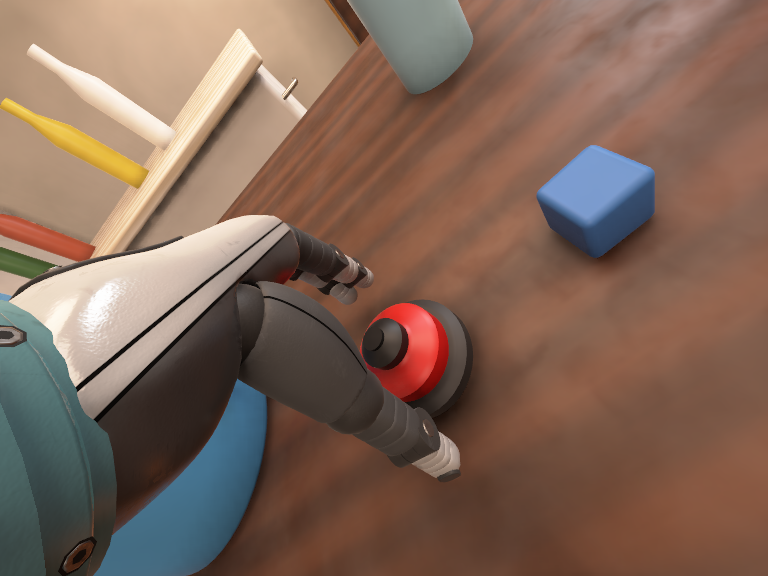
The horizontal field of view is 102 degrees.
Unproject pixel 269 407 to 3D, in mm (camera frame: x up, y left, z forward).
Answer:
(-102, 98, 268)

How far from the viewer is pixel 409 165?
0.918ft

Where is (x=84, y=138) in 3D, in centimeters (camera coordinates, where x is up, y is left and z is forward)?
(47.4, 94.9, 99.6)

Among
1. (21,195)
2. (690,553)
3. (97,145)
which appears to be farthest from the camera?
(21,195)

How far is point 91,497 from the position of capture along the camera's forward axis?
0.042 metres

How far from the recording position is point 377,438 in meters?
0.109

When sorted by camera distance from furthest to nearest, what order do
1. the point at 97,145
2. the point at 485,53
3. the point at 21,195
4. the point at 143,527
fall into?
the point at 21,195 → the point at 97,145 → the point at 485,53 → the point at 143,527

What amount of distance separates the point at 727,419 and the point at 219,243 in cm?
17.8

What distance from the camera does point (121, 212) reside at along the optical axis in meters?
1.167

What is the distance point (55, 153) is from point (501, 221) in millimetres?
2250

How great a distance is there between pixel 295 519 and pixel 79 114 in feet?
6.969

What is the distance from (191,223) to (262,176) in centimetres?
71.1

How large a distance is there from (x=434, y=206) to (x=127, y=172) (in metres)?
1.287

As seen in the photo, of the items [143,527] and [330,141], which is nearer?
[143,527]

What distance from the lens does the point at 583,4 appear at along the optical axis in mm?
228

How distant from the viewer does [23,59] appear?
131.9 cm

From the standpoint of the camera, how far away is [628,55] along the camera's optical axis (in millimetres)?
190

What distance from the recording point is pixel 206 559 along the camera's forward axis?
0.227 m

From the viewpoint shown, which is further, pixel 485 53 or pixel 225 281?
pixel 485 53

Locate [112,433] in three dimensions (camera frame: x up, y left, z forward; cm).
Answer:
(-2.2, 4.1, 4.7)

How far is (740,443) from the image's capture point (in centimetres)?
10.7

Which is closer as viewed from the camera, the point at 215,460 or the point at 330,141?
the point at 215,460

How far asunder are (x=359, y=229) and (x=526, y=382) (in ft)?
0.627
